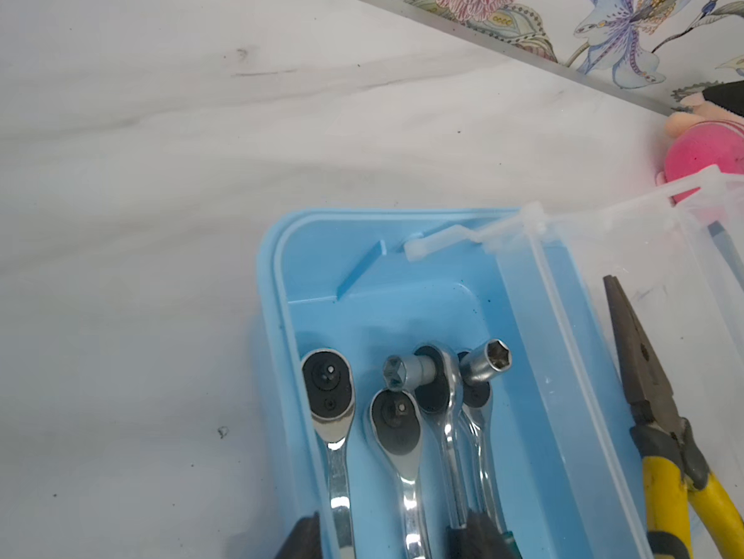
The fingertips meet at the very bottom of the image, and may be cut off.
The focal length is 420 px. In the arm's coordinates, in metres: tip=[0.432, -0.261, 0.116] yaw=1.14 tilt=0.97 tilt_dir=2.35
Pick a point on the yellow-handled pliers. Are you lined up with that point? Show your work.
Yellow-handled pliers: pixel (680, 481)
Going straight down, the gripper lands at: (279, 524)
Offset right in the image ~ 0.138 m
Offset up in the image ~ 0.014 m
Image right, in the arm's axes = (cos(yaw), sin(yaw)) = (cos(1.14), sin(1.14)) = (0.418, 0.909)
Image up, in the arm's axes = (-sin(yaw), cos(yaw)) = (-0.909, 0.418)
Move = offset right * image right + offset up * image up = 0.138 * (0.418, 0.909) + 0.014 * (-0.909, 0.418) = (0.045, 0.131) m
Target = tip + move = (0.432, -0.261) + (0.045, 0.131) = (0.477, -0.130) m
Distance to move = sqrt(0.045**2 + 0.131**2) = 0.139 m
Lined up (within 0.02 m)? 0.139 >= 0.02, so no
